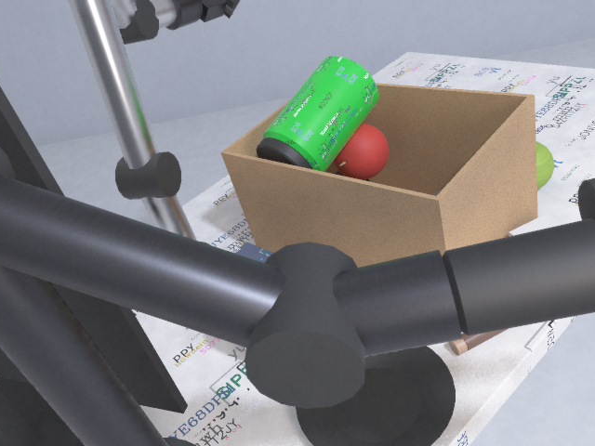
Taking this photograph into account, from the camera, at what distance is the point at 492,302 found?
255 mm

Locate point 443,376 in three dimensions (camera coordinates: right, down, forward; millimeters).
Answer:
(139, 146, 557)

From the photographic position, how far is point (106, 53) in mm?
628

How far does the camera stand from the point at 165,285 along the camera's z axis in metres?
0.265

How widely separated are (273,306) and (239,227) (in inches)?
24.37

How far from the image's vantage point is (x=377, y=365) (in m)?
0.602

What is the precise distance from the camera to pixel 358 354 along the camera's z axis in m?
0.257

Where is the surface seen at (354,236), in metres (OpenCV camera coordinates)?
(0.062, 0.015, 0.638)

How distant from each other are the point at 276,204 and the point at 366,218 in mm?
139

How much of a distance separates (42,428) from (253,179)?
1.235ft

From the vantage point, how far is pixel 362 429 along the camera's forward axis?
0.548m

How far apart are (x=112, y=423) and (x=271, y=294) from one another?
0.170 m

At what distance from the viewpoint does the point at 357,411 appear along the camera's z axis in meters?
0.566

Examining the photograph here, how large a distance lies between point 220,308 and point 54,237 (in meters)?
0.084

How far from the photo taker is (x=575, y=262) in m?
0.249

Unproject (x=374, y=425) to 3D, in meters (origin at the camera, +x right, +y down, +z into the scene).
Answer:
(0.072, 0.191, 0.549)

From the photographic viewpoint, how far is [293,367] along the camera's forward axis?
26.4 centimetres
